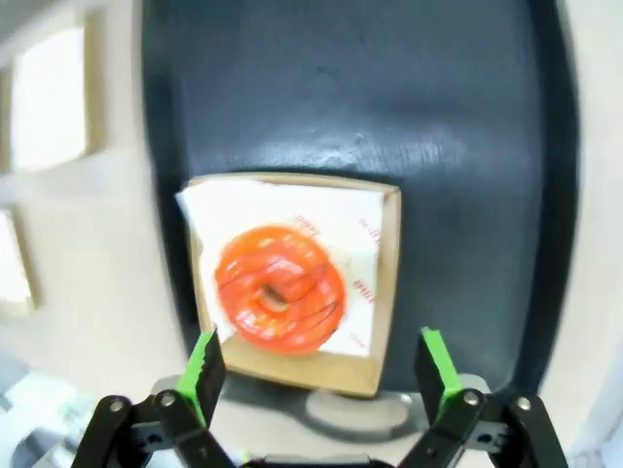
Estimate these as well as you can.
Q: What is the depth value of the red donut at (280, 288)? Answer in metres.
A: Estimated at 0.220 metres.
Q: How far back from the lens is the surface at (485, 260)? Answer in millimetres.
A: About 219 millimetres.
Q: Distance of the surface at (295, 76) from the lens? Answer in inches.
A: Depth: 8.4 inches.
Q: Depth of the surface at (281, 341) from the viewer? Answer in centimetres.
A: 23.1 centimetres, roughly.
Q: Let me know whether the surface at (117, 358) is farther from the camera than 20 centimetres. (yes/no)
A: Yes
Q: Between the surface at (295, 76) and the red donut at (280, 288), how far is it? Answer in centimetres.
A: It comes to 13.7 centimetres.
